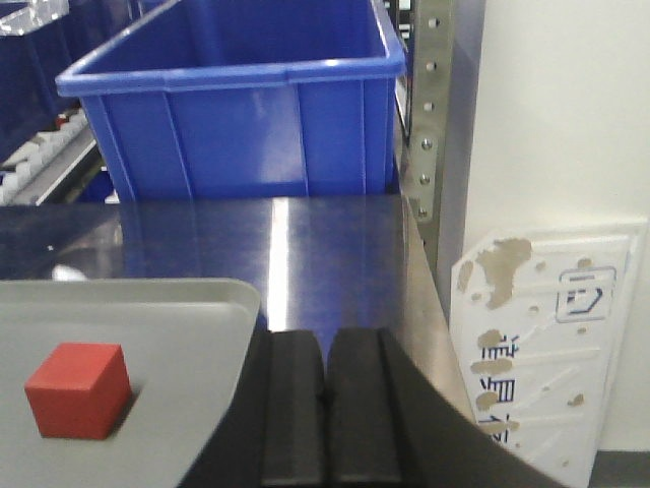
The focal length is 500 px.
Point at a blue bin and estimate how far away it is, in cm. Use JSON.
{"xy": [219, 99], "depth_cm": 51.1}
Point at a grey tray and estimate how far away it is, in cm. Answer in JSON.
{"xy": [184, 330], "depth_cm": 35.1}
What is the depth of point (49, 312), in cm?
37.6
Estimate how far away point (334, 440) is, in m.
0.077
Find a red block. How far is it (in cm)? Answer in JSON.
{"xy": [77, 391], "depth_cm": 25.4}
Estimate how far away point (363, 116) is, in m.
0.522
